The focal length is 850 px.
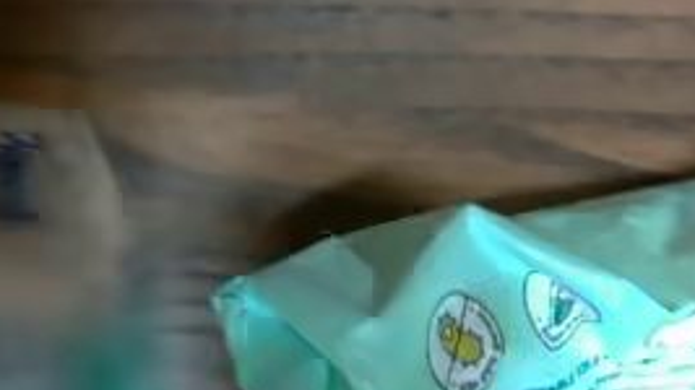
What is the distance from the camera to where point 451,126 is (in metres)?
0.125

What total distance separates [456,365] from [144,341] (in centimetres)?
4.8

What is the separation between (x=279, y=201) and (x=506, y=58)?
0.121 ft

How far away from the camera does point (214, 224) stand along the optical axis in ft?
0.393

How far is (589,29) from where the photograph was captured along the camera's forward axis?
4.93 inches

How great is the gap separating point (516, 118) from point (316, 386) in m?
0.052

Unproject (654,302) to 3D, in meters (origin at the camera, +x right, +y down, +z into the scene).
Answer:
(0.038, 0.014, 0.114)

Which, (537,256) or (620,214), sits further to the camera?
(620,214)

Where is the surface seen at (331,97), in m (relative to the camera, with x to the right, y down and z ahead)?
(-0.003, -0.013, 0.118)

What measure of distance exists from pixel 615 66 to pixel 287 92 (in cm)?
4.8

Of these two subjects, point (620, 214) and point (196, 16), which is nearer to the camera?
point (196, 16)

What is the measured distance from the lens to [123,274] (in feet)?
0.386

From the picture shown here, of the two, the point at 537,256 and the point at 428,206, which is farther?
the point at 428,206

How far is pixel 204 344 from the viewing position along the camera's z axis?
0.126 meters

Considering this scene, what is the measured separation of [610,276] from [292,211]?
4.3 centimetres

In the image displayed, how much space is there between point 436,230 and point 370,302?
0.040 ft

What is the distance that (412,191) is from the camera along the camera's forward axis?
0.127 meters

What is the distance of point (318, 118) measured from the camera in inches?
4.66

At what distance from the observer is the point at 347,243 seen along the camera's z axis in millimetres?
110

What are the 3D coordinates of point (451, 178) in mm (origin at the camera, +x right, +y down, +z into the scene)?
(15, -2, 128)

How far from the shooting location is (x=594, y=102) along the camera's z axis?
0.426 feet
